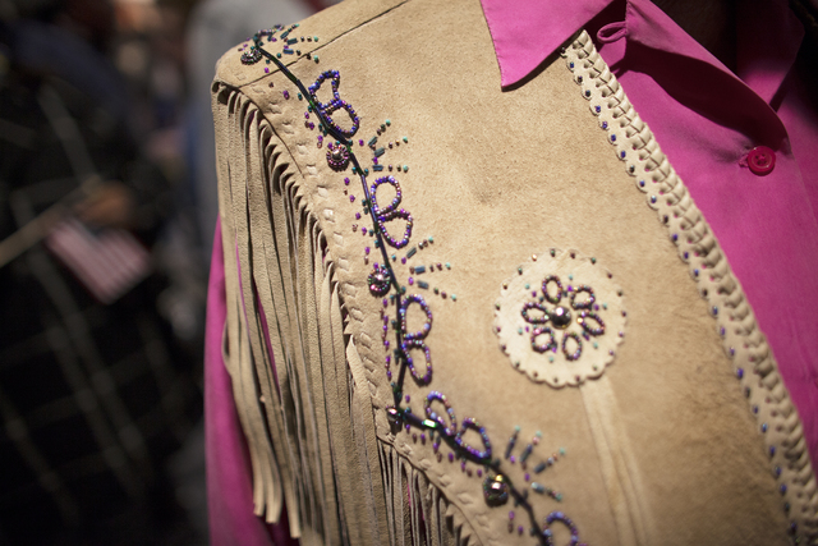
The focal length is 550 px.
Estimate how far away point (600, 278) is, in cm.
24.7
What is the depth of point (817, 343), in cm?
25.9
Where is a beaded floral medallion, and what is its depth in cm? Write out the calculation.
Pixel: (560, 319)
Opposite edges: (559, 386), (561, 251)
Size in the image = √((561 - 559)² + (386 - 251)²) = 135 px
Physical size ≈ 6.0 cm
Distance from the camera = focal length · physical size / size in the image = 550 · 6.0 / 135 = 24.4 cm
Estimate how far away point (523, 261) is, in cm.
24.9
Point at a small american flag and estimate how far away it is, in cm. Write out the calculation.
Pixel: (100, 257)
Opposite edges: (49, 233), (143, 278)
Size in the image = √((143 - 49)² + (278 - 233)²) = 104 px
Physical size ≈ 12.7 cm
Distance from the camera = focal length · physical size / size in the image = 550 · 12.7 / 104 = 67.2 cm
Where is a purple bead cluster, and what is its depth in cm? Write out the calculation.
Pixel: (416, 338)
Opposite edges: (412, 294), (421, 384)
Size in the image = √((421 - 412)² + (384 - 294)²) = 90 px
Physical size ≈ 4.0 cm
Distance from the camera = focal length · physical size / size in the image = 550 · 4.0 / 90 = 24.4 cm
